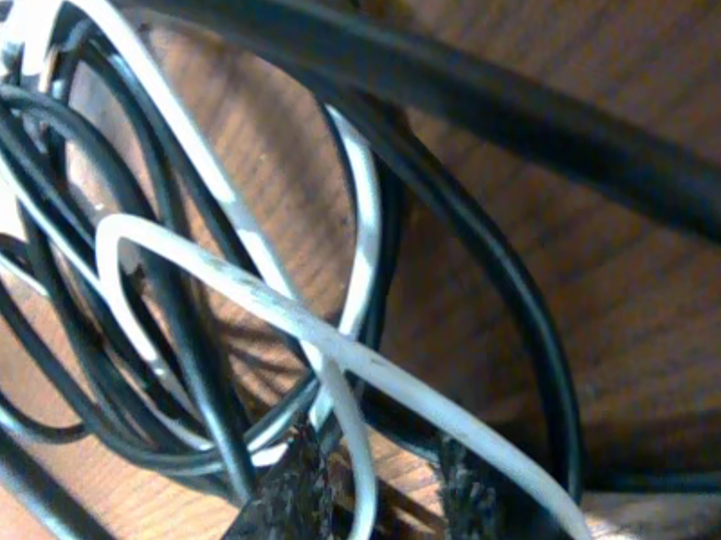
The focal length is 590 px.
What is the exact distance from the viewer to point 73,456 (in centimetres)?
26.1

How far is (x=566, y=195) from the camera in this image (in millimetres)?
74

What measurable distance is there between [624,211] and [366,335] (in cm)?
4.0

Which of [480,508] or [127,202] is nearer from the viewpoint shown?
[480,508]

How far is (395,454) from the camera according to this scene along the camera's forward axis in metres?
0.11

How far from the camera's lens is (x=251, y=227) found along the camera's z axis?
9.5cm

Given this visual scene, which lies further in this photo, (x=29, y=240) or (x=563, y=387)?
(x=29, y=240)

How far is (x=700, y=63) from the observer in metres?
0.06

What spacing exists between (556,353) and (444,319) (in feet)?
0.07

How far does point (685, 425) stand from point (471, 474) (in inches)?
1.12

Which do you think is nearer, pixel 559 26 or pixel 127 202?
pixel 559 26

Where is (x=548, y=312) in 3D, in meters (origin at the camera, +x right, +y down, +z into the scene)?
(0.025, 0.006, 0.077)

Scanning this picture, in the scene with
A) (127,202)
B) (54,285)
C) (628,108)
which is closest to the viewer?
(628,108)

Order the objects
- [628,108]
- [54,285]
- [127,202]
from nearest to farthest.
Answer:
[628,108] < [127,202] < [54,285]

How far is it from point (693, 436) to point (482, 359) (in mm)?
30

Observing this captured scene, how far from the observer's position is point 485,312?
88 millimetres

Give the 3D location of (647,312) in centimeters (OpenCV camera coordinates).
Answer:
(3.6, 0.5, 7.3)

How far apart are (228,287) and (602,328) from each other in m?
0.05

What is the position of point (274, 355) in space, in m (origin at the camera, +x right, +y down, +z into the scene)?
(-0.018, 0.018, 0.126)

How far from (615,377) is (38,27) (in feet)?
0.36

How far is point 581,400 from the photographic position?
0.273ft

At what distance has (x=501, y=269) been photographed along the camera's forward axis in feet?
0.25

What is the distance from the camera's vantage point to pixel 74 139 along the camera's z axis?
110 mm
